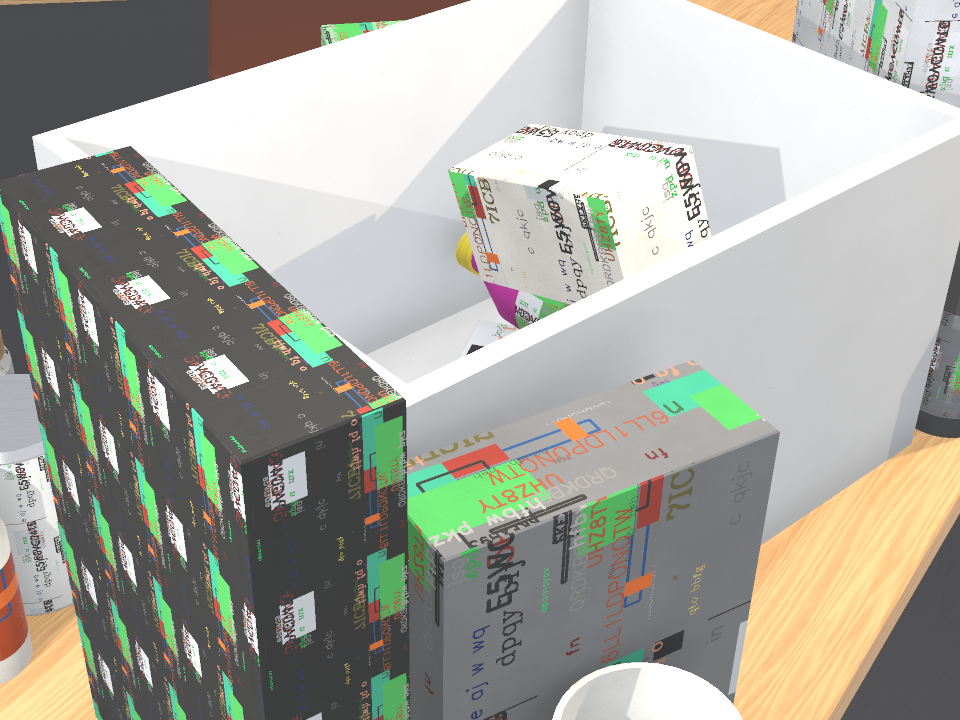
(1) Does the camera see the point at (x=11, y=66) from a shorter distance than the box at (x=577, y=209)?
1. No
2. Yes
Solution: 1
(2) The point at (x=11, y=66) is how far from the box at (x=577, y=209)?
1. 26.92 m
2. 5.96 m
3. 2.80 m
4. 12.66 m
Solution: 3
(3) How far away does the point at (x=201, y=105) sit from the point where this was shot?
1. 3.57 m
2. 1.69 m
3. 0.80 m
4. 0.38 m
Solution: 3
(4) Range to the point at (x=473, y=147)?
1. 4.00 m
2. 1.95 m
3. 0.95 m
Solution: 3
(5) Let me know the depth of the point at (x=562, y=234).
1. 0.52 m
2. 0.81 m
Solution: 2
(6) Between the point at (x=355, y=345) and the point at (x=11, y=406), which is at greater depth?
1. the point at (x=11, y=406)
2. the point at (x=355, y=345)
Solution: 2
